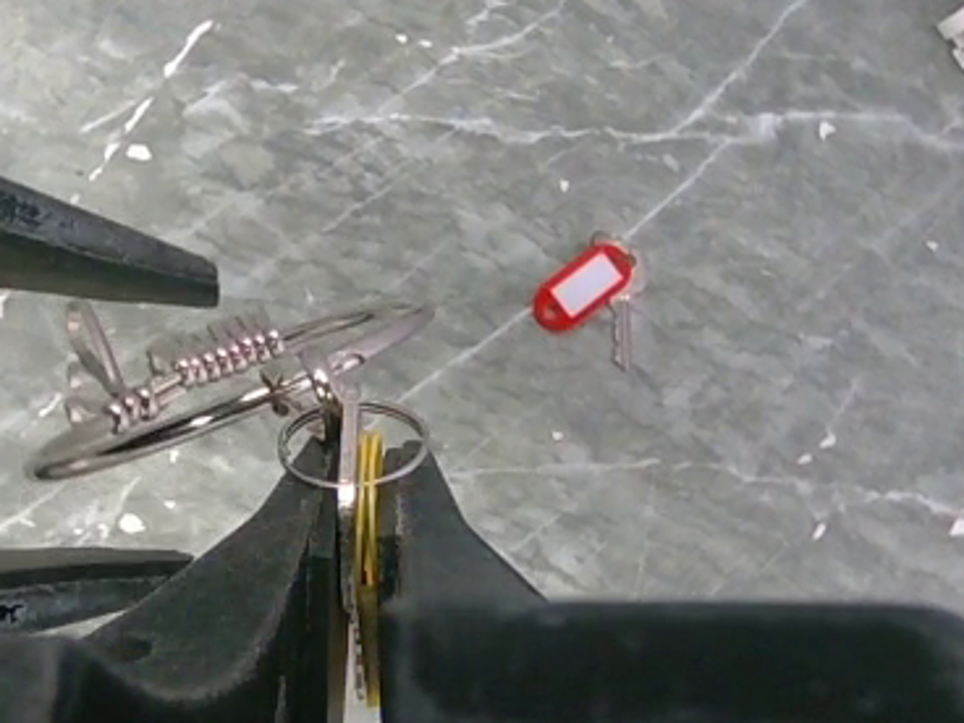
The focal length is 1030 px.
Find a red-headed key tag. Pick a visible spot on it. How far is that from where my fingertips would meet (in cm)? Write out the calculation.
Where the fingertips would meet: at (393, 449), depth ≈ 14.9 cm
Red-headed key tag: at (601, 273), depth ≈ 43.9 cm
Ahead = object depth - fingertip depth = 43.9 - 14.9 = 29.0 cm
Right of the fingertips ≈ 8.2 cm
Down from the fingertips ≈ -4.2 cm
Straight-line distance = √(ahead² + right² + down²) = √(29.0² + 8.2² + (-4.2)²) = 30.4 cm
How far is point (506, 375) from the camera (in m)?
0.425
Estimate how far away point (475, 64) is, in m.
0.446
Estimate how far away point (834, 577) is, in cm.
44.8
